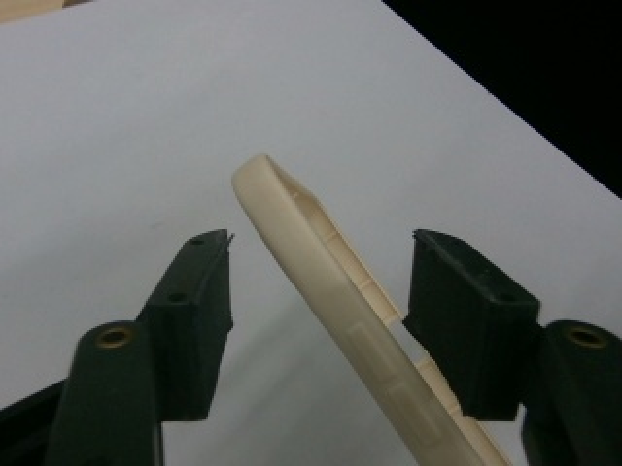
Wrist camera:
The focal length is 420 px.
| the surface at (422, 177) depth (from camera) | 0.330 meters |
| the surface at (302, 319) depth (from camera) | 0.243 meters |
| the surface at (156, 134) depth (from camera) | 0.270 meters |
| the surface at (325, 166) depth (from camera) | 0.305 meters |
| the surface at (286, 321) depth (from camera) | 0.240 meters |
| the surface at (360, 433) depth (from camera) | 0.223 meters |
